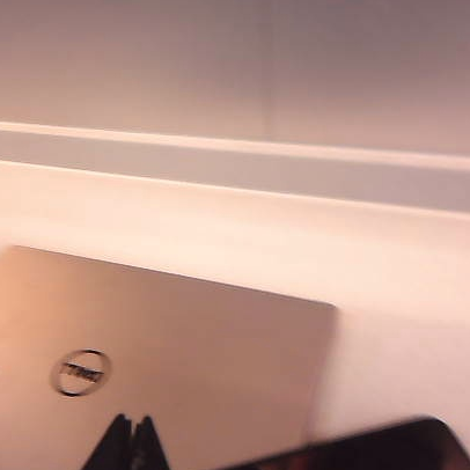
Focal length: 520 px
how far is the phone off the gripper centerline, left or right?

right: 5.4 inches

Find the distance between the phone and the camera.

~12.0 inches

